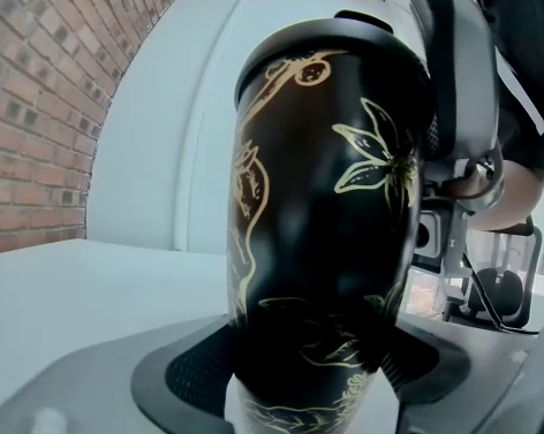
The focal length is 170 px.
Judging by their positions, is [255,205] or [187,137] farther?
[187,137]

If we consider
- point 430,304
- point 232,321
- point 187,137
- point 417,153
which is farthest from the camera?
point 430,304

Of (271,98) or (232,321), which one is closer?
(271,98)

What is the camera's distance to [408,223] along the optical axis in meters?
0.058

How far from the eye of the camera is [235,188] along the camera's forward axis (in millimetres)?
78

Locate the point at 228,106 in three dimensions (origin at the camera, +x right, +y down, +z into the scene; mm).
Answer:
(-157, -377, 553)

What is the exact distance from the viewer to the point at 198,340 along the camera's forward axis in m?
0.070

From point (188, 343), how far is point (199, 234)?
0.518 metres

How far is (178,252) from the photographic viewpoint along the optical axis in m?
0.485

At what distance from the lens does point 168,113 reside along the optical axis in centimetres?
52.9

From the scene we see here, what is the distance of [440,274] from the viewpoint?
0.230 feet

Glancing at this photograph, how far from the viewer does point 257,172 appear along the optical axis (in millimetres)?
67

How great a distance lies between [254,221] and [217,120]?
1.995ft

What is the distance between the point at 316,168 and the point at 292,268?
3.6cm

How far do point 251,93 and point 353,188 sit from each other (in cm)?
6.3

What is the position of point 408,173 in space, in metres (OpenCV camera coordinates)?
(0.053, -0.019, 0.055)

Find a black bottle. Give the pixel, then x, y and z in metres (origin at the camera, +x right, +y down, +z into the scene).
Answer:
(323, 228), at (0.017, 0.004, 0.056)

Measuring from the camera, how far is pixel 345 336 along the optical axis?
56 millimetres
